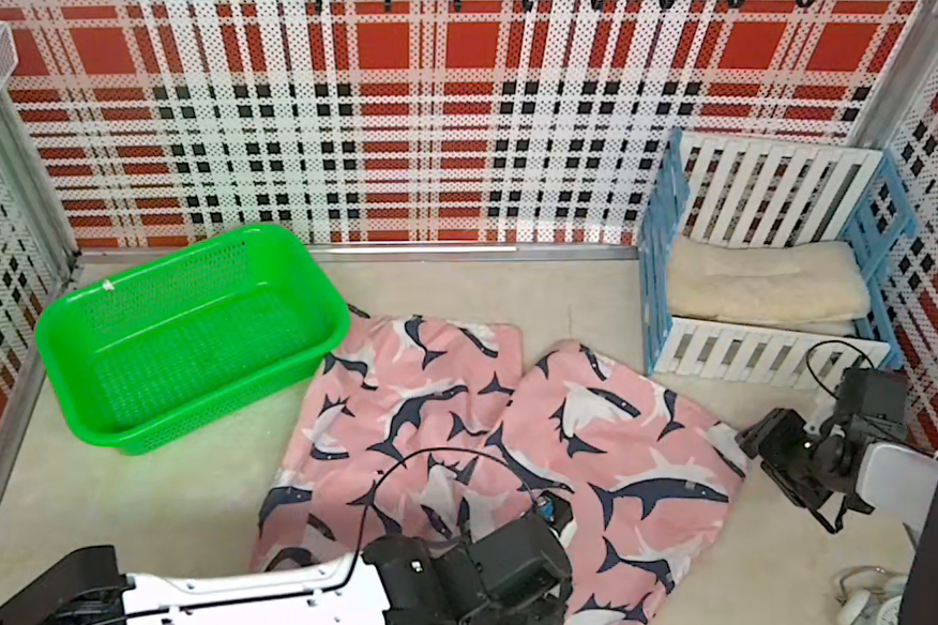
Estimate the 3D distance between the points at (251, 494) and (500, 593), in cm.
46.9
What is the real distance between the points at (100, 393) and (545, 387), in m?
0.608
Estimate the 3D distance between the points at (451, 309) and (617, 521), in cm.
38.9
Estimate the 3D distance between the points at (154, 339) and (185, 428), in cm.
18.6
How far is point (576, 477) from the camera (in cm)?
97.7
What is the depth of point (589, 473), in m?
0.979
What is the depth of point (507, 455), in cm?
98.9
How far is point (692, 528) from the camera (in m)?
0.909
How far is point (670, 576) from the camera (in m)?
0.871
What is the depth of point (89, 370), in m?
1.096
